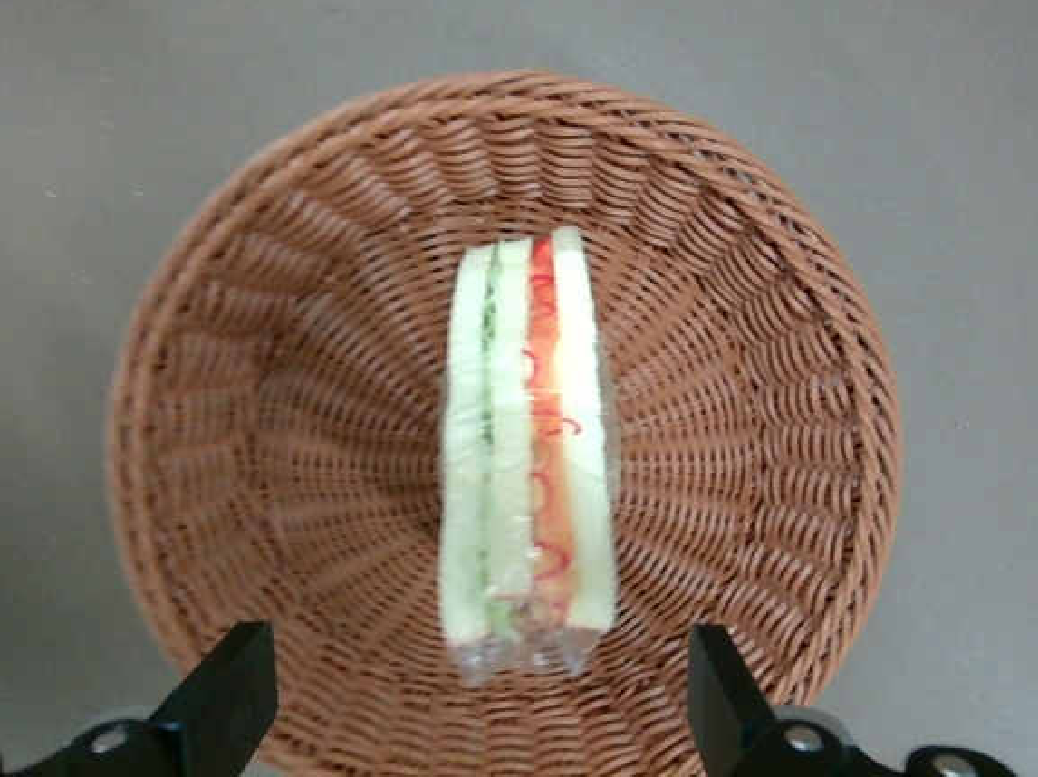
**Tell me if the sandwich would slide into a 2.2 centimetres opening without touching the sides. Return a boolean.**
False

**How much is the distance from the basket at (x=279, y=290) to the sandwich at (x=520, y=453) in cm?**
13.3

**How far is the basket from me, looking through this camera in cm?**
27.7

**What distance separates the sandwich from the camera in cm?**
20.9

